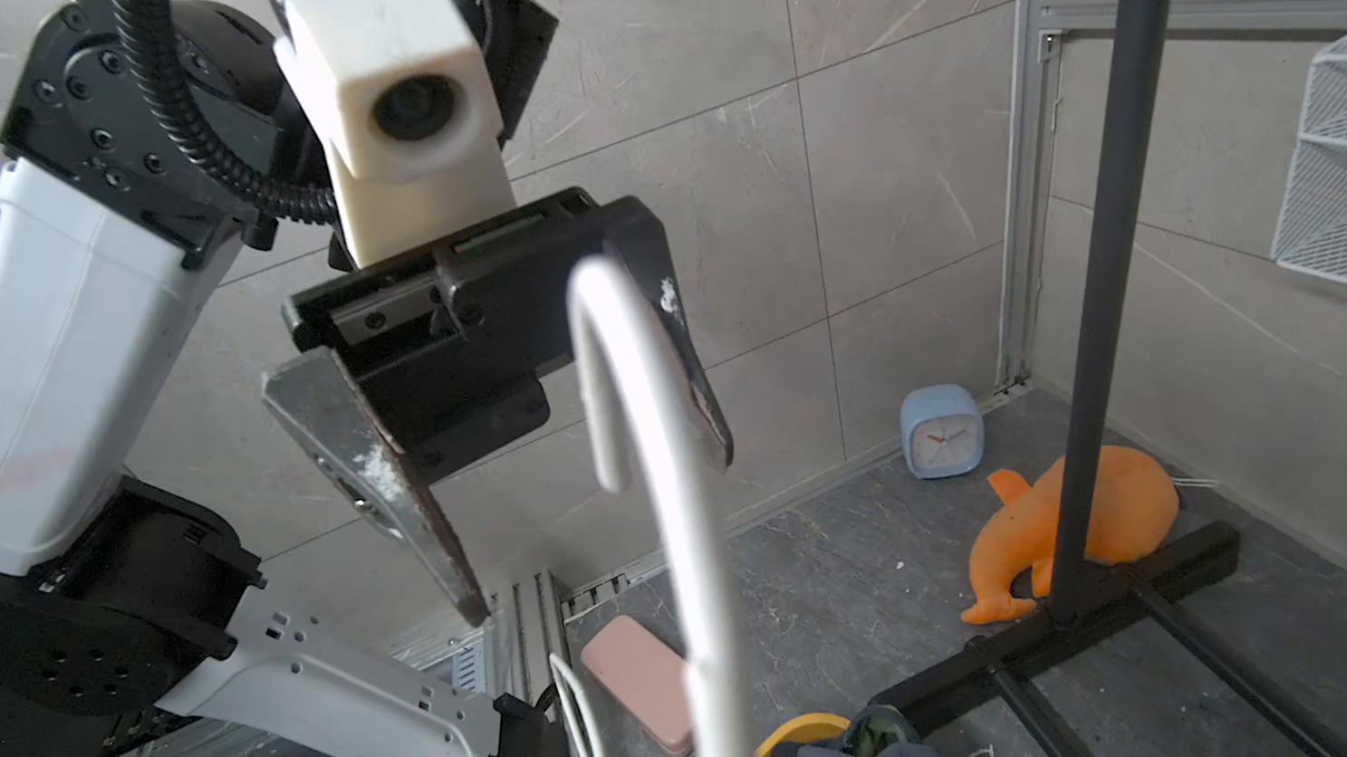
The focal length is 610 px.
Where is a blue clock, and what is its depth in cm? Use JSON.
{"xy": [940, 415], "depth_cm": 70.3}
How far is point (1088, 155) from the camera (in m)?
0.679
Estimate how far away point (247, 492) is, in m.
0.613
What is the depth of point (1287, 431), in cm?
57.9
